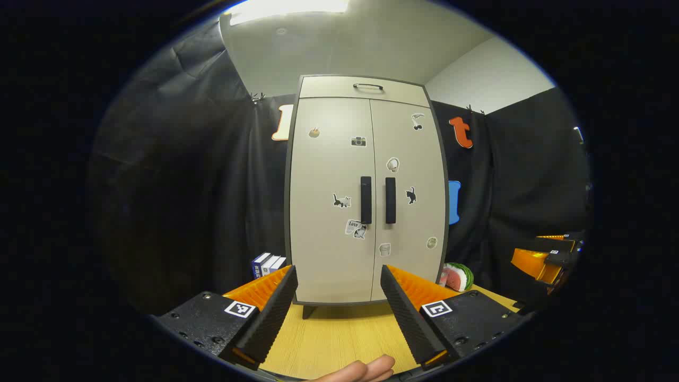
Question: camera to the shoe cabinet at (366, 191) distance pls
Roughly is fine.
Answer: 45 centimetres from the camera.

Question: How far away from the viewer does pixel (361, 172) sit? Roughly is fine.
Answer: 49 centimetres.

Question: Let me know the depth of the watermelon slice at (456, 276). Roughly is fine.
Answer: 57 centimetres, roughly.

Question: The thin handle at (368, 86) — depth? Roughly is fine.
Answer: 52 centimetres, roughly.

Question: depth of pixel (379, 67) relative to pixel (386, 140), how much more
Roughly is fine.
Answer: Something like 94 centimetres.

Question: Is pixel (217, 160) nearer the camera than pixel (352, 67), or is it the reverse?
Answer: Closer: pixel (217, 160)

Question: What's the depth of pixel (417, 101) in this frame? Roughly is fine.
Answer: Around 52 centimetres.

